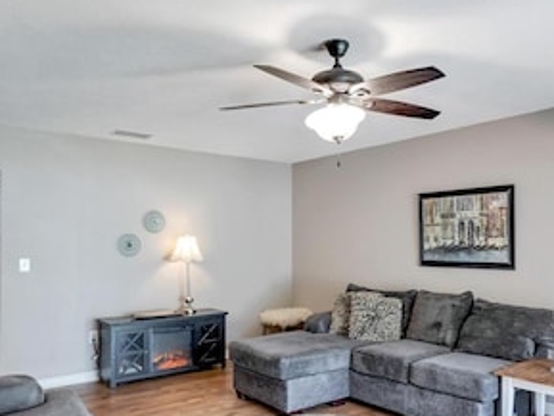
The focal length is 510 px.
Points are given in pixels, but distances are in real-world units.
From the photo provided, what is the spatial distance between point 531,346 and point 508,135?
5.76 ft

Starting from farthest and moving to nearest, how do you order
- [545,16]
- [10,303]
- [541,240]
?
[10,303] → [541,240] → [545,16]

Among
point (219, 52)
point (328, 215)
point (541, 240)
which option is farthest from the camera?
point (328, 215)

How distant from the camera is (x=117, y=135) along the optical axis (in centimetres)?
528

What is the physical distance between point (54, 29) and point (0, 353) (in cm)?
323

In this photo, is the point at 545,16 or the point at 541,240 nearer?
the point at 545,16

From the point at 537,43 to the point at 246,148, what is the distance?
11.5ft

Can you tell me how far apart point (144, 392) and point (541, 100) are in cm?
415

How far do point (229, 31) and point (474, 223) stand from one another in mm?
2709

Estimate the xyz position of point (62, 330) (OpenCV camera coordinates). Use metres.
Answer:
(-1.96, 1.19, 5.16)

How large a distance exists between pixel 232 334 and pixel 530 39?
462 centimetres

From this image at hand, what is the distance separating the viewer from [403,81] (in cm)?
250

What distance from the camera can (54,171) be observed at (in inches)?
205

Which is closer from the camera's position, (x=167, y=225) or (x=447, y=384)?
(x=447, y=384)

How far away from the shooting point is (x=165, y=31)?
2.78m

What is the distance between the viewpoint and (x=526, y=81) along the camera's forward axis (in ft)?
10.6

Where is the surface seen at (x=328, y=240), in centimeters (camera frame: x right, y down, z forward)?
(65, 40, 600)

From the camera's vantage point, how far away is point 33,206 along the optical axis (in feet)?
16.7

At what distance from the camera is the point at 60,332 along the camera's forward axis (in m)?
5.15

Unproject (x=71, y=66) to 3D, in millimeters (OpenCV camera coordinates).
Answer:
(-1162, -812, 3387)

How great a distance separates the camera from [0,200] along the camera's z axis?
4956 mm

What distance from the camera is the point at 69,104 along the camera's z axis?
4.25 meters

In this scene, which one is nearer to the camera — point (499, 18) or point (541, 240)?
point (499, 18)
